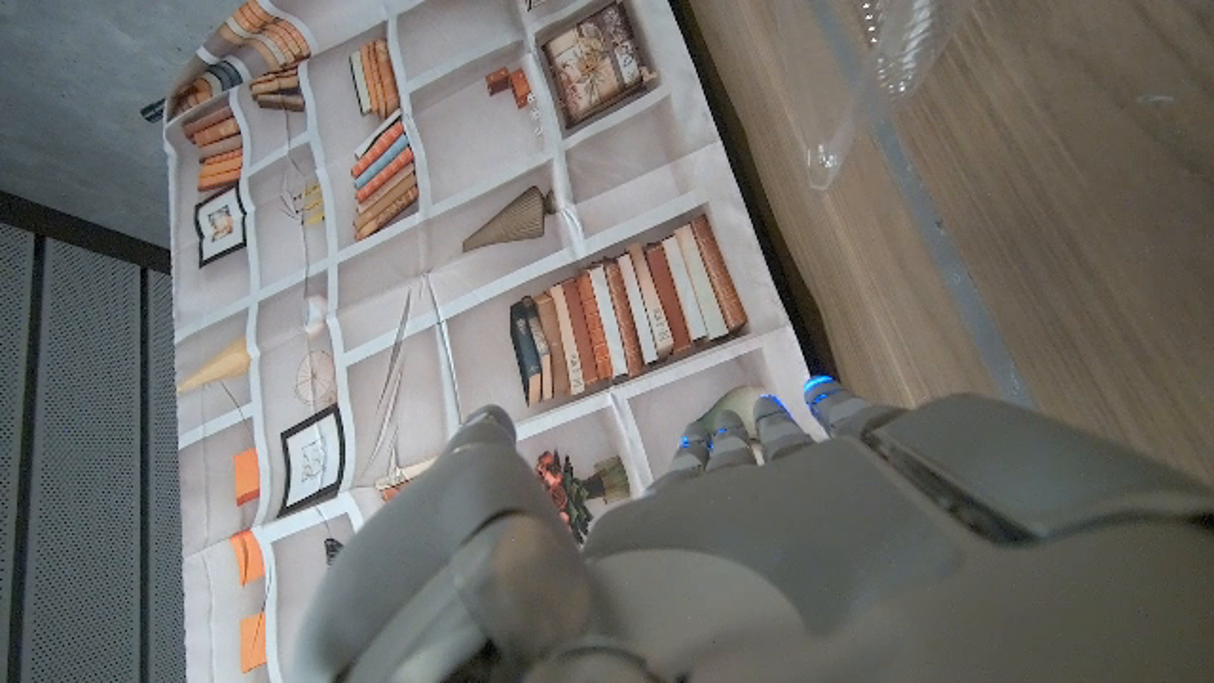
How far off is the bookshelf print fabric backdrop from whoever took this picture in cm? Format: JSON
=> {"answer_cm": 62.8}
